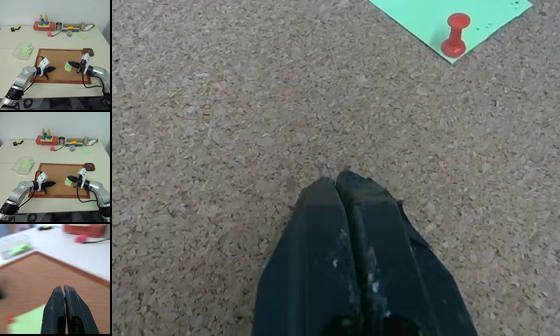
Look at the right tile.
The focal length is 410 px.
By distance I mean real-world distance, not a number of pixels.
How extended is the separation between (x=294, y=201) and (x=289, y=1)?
0.077 metres

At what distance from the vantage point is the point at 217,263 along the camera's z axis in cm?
9.4

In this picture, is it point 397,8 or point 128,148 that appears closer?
point 128,148

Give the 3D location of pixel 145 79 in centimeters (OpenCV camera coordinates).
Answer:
(-5.7, -2.6, 11.6)

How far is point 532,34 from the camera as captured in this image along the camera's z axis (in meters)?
0.150

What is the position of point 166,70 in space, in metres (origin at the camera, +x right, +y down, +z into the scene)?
(-0.052, -0.030, 0.119)

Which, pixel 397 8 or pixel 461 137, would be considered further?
pixel 397 8

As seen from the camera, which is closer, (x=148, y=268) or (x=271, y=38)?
(x=148, y=268)

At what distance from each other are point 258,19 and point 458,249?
0.314 feet

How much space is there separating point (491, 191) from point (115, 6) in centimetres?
13.3

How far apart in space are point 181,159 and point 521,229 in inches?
3.61

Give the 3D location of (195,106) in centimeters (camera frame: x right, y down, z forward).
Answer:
(-4.1, -1.8, 11.4)

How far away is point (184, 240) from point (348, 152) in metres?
0.049

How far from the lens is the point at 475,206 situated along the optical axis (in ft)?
0.364

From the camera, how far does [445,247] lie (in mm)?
104

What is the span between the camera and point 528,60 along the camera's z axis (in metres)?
0.142

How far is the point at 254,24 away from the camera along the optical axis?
133 millimetres

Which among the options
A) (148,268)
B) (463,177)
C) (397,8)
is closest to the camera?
(148,268)

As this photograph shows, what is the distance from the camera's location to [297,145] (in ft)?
0.369

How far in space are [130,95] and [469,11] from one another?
0.122 meters

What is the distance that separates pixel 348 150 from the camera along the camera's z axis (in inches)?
4.49

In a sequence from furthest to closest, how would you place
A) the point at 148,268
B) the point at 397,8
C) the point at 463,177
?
the point at 397,8 > the point at 463,177 > the point at 148,268

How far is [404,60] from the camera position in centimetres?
13.4
